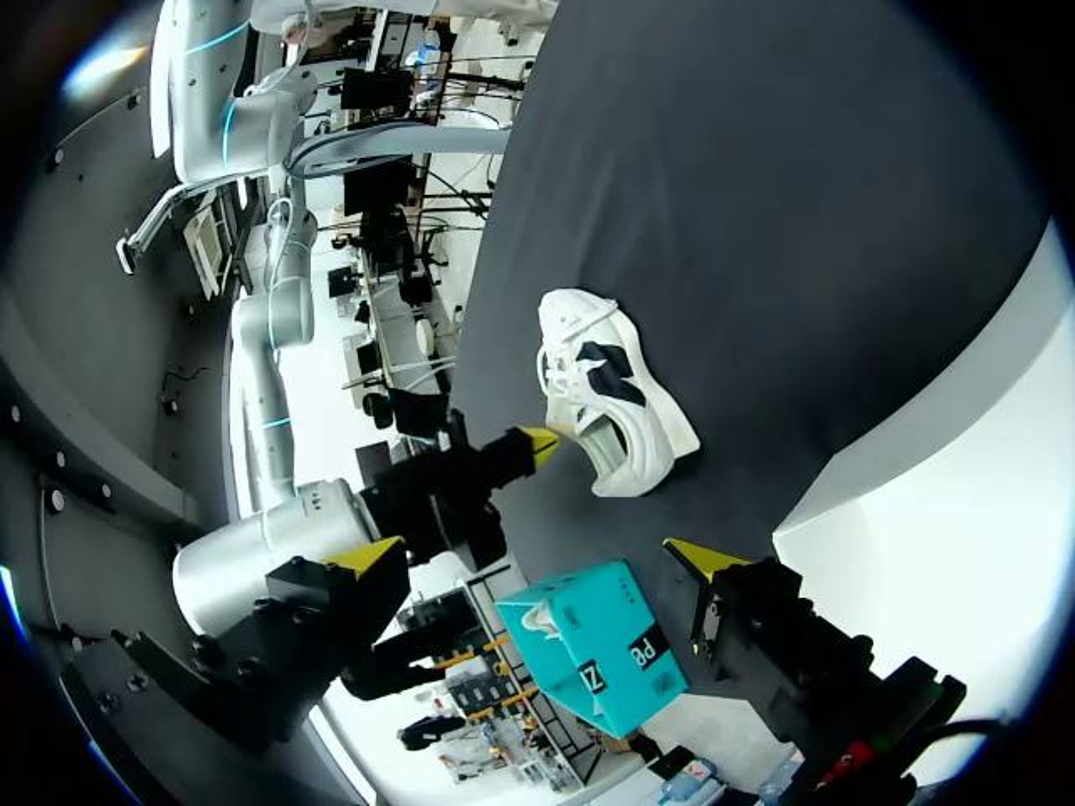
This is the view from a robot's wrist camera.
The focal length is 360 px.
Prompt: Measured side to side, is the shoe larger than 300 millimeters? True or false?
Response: false

